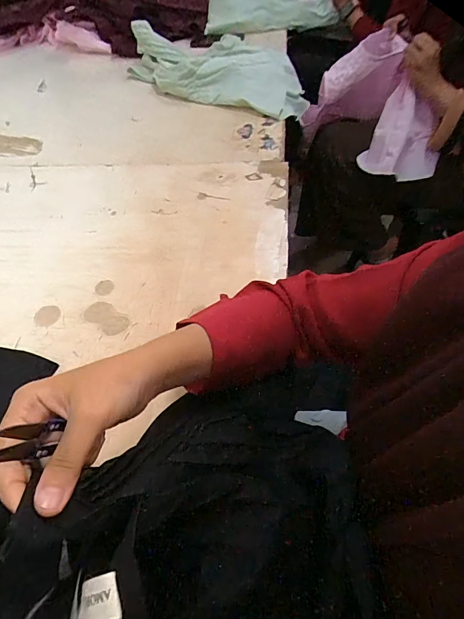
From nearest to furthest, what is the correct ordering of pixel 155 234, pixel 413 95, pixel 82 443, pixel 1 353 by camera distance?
pixel 82 443
pixel 1 353
pixel 155 234
pixel 413 95

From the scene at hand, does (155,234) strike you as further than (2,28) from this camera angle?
No

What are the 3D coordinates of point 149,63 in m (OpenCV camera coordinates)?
(-0.221, -0.662, 1.016)

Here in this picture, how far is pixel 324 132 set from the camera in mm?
1031

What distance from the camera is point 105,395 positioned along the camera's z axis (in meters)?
0.235

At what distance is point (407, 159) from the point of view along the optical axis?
2.854 feet

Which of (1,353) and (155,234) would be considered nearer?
(1,353)

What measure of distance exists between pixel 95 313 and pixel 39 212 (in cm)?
28.0

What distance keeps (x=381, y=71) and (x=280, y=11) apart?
524 millimetres

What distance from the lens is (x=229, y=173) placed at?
2.294ft

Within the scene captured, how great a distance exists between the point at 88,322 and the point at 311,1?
3.828ft

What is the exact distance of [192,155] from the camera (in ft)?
2.458

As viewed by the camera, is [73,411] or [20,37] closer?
[73,411]

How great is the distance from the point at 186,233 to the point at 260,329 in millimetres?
280

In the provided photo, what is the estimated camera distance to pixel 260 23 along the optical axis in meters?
1.112

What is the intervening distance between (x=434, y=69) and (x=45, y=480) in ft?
3.054

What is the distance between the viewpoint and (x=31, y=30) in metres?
1.206

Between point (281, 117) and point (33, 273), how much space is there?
59.4 centimetres

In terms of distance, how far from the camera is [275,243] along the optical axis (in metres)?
0.582

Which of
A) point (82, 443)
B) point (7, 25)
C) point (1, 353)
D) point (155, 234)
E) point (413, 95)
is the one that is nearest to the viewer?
point (82, 443)

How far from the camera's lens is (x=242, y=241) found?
0.591m

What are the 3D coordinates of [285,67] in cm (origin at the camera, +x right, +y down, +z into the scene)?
(12.7, -58.1, 90.5)

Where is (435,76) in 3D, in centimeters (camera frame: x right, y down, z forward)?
(40.5, -46.5, 75.4)
